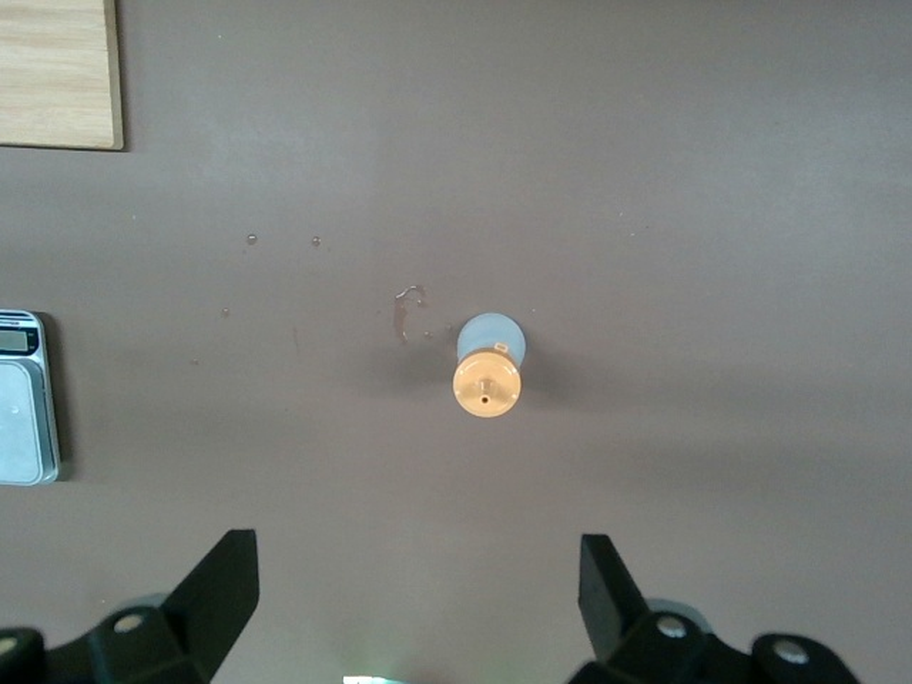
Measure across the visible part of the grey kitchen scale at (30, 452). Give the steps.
Real size ≈ 19.6 cm
Opposite edges: (29, 312), (29, 485)
Apparent size = 485 − 312 = 173 px
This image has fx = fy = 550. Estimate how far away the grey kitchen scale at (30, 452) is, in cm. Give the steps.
Depth = focal length × real size ÷ apparent size = 550 × 19.6 ÷ 173 = 62.3 cm
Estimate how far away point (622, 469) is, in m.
0.60
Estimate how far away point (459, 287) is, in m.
0.58
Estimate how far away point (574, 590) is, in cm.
63.7
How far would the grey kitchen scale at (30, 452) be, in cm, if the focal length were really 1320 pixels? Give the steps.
Depth = focal length × real size ÷ apparent size = 1320 × 19.6 ÷ 173 = 149.5 cm
